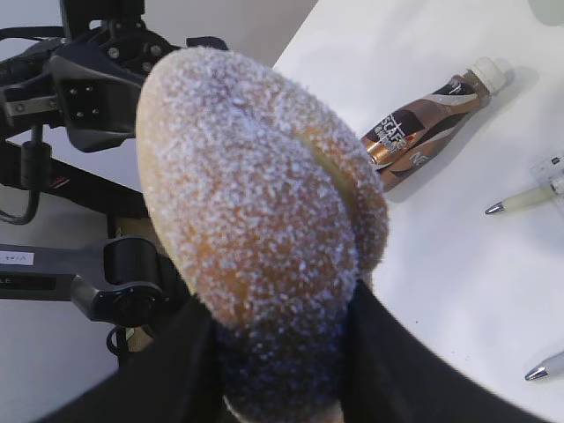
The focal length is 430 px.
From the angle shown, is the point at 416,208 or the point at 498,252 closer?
the point at 498,252

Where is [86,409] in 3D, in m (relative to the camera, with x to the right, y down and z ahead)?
(-0.028, 0.031, 0.062)

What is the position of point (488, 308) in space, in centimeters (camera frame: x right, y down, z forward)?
(16.5, 9.2, 35.1)

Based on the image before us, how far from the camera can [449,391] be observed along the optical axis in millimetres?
66

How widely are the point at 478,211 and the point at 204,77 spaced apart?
35.1 cm

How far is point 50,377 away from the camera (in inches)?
70.90

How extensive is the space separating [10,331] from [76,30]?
1.919 metres

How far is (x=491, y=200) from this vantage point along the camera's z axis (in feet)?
1.254

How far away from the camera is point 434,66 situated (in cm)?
49.0

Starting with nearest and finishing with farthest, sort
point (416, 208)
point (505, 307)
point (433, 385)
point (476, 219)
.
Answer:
1. point (433, 385)
2. point (505, 307)
3. point (476, 219)
4. point (416, 208)

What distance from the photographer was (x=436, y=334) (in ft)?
1.231

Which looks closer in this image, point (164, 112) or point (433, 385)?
point (433, 385)

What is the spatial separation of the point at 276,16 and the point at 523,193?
24.41 inches

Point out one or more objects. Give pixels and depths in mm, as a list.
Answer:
- coffee (427, 122): 410 mm

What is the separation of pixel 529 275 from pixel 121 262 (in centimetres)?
39.5

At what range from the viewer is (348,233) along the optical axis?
0.092 m

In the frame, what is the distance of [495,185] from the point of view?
38.4cm

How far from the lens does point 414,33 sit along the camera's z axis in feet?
1.760
